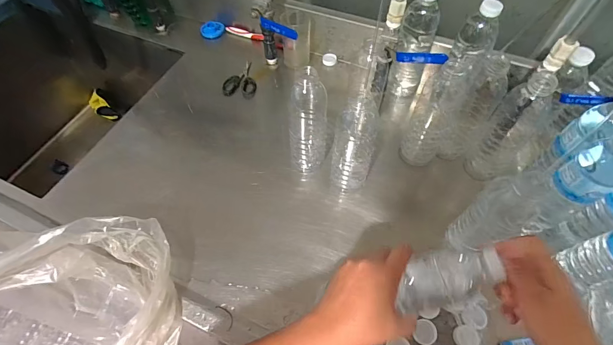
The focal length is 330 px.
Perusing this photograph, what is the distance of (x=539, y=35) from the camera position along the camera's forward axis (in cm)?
59.9

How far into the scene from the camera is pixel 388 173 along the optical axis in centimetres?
63.3

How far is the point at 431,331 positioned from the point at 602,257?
260 millimetres

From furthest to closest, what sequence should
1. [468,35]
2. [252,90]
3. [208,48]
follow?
[208,48] → [252,90] → [468,35]

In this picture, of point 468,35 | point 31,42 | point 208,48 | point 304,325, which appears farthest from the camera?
point 31,42

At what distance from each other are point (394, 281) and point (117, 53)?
963 mm

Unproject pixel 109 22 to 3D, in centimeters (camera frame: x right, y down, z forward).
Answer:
(-53.4, -40.6, 89.2)

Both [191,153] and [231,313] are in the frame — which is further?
[191,153]

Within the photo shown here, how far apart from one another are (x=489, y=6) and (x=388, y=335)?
497 millimetres

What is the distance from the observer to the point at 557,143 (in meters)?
0.483

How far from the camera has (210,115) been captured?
71.4cm

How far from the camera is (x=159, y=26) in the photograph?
32.46 inches

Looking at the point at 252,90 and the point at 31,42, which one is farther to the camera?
the point at 31,42

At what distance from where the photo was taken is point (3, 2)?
907mm

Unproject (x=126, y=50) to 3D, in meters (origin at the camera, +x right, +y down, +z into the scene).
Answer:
(-0.505, -0.340, 0.921)

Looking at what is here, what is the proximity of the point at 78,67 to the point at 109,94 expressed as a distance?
0.117 metres

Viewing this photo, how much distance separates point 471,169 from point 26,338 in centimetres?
92.9

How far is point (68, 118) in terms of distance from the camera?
1150mm

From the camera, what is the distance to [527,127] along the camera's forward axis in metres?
0.627

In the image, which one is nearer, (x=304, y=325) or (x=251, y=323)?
(x=304, y=325)

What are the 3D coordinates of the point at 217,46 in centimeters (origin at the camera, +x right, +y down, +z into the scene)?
(-21.5, -30.4, 79.6)

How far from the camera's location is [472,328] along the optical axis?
44.7cm

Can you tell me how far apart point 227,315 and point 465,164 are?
0.481m
